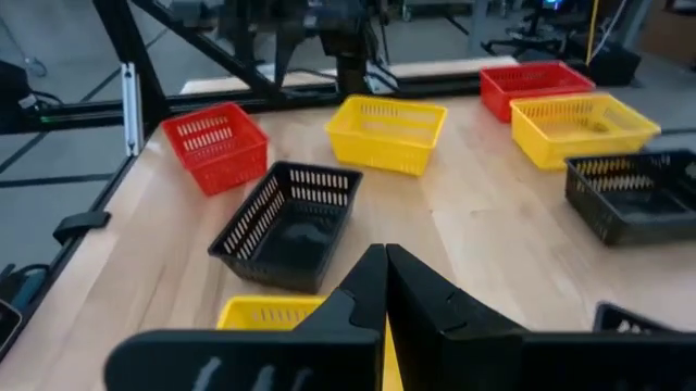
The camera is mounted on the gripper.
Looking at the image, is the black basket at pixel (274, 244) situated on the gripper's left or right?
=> left
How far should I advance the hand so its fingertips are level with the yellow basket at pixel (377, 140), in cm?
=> 35 cm
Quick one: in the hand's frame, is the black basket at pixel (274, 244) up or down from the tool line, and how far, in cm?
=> down 13 cm
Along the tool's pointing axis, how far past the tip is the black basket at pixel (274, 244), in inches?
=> 10 in
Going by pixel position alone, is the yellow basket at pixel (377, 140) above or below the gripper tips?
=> above
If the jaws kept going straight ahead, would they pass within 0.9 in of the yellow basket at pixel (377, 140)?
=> no
